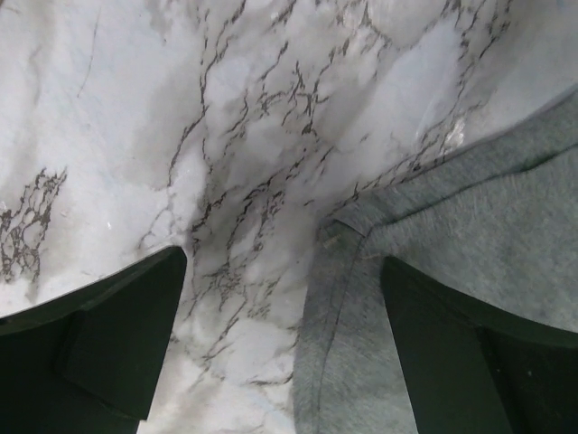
**Straight-line distance, the spot at pixel <230, 172> to the spot at pixel <436, 327>? Report lengths in centimetres. Digits only.**
9.4

**Between the spot at pixel <157, 152> and the spot at pixel <264, 109>, what's the distance? Report lengths in centimetres. Digits only.**
4.8

**If you stretched a string from the spot at pixel <68, 400> straight to the spot at pixel <59, 195>, how long would it be? Report lengths in centimetres. Digits only.**
10.6

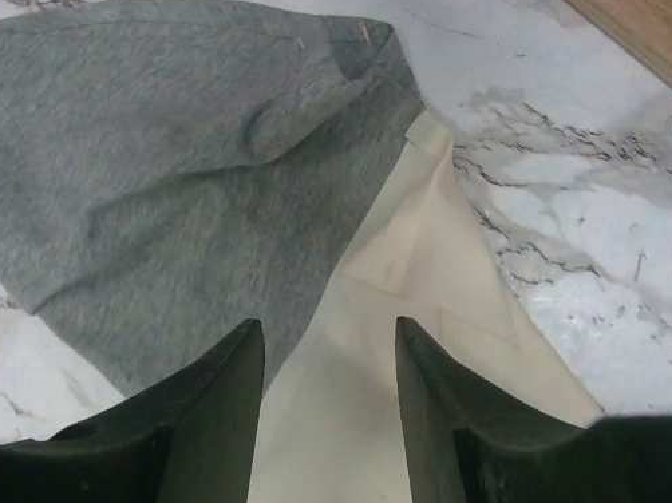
**Straight-line distance, the spot at pixel <558, 102> to the spot at pixel <105, 94>? Report lengths in centimetres. Digits only.**
18.1

**Between the spot at pixel <514, 250> and the spot at pixel <366, 193>, what's the distance? Report lengths in centimetres. Digits only.**
6.0

**If you stretched a string from the spot at pixel <478, 348> straight to the spot at pixel <487, 424>, how long would it be? Report lengths in centimetres. Digits only.**
12.8

